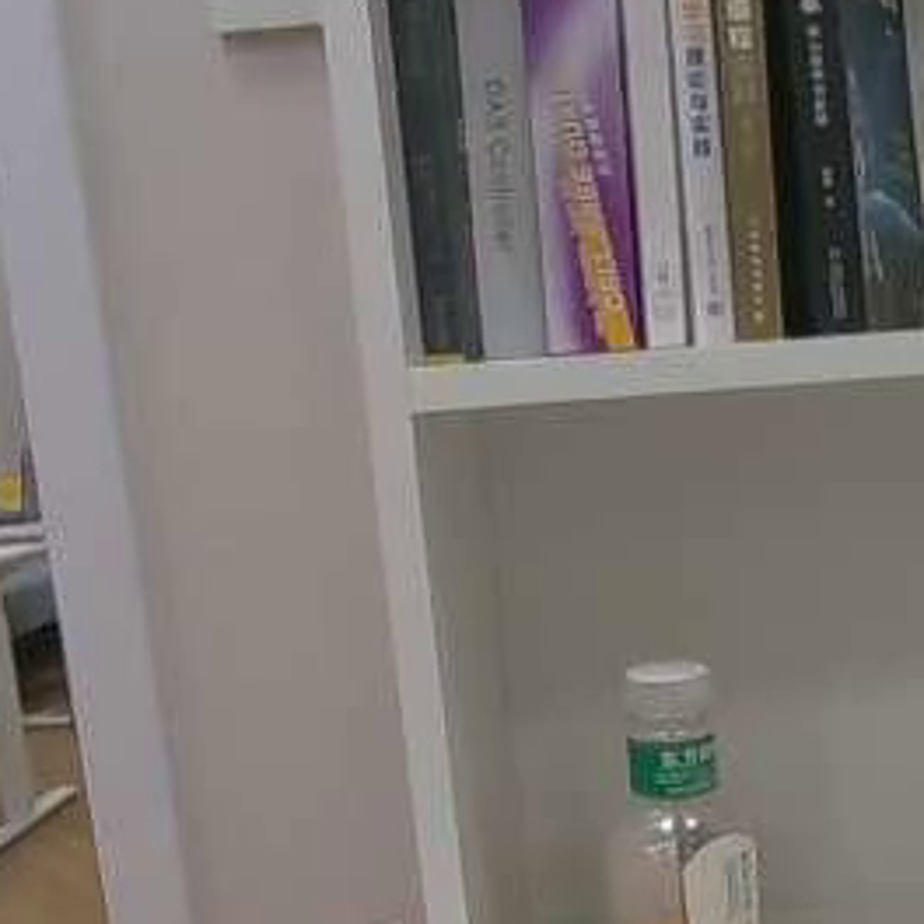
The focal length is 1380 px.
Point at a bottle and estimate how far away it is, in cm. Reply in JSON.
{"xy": [680, 866], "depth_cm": 61.1}
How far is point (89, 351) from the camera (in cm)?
78.4
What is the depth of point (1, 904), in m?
3.10
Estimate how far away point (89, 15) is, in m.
0.75
